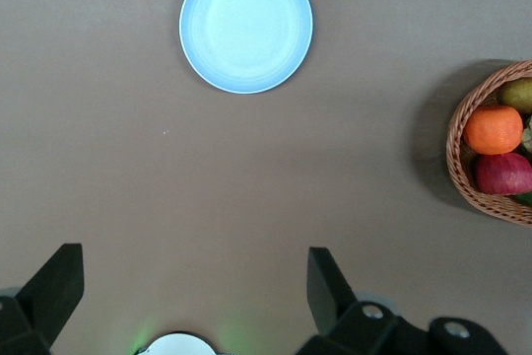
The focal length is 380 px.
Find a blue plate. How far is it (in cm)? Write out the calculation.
Location: (246, 19)
Edges: (179, 25), (311, 25)
Apparent size = 311 - 179 = 132 px
True size ≈ 19.8 cm
Depth = focal length * true size / apparent size = 380 * 19.8 / 132 = 57.0 cm
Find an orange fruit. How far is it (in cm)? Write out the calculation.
Location: (494, 130)
Edges: (493, 106), (493, 154)
Apparent size = 154 - 106 = 48 px
True size ≈ 6.9 cm
Depth = focal length * true size / apparent size = 380 * 6.9 / 48 = 54.6 cm
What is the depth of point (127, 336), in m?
0.731
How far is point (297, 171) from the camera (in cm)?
64.1
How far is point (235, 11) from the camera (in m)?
0.587
